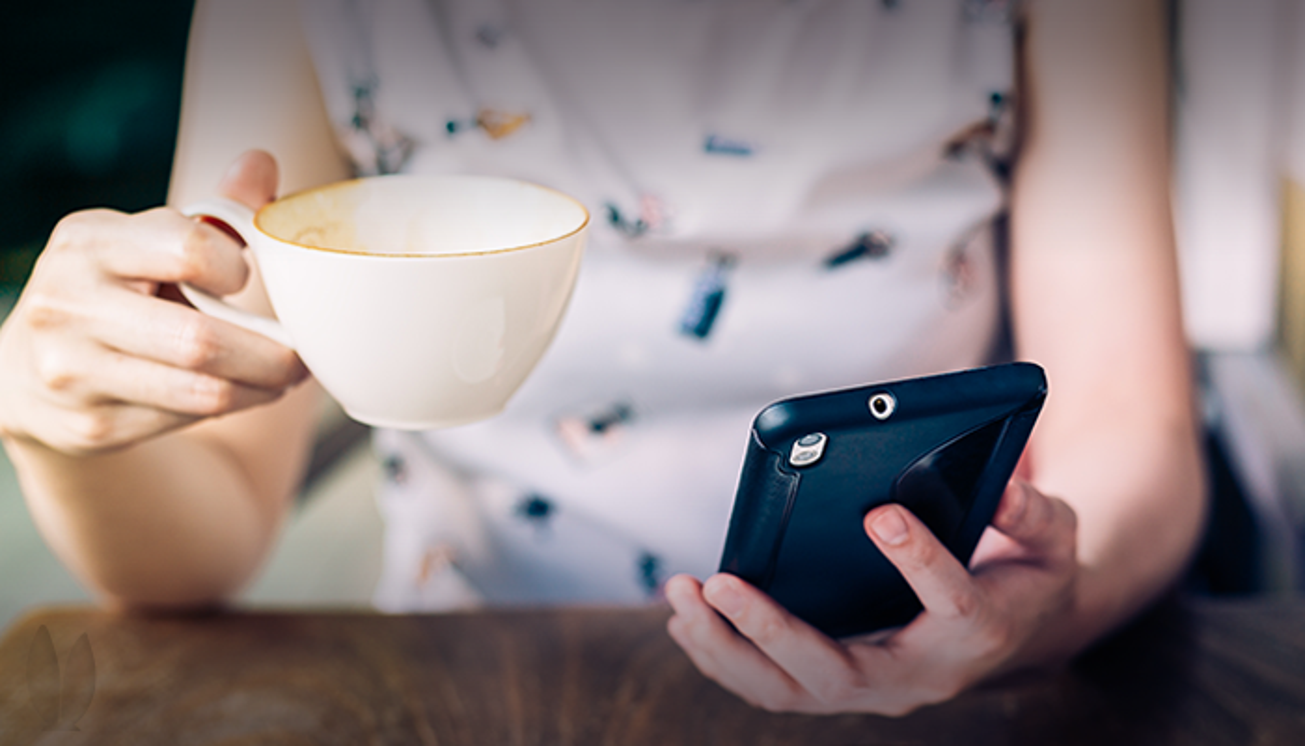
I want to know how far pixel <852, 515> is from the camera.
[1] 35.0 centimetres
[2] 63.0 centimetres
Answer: 1
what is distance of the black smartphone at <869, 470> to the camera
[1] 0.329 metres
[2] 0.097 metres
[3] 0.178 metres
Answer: 1
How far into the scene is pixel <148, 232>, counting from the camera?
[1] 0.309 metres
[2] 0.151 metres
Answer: 1
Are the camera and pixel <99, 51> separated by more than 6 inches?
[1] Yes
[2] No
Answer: 1
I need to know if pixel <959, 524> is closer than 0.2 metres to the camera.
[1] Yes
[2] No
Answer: 2
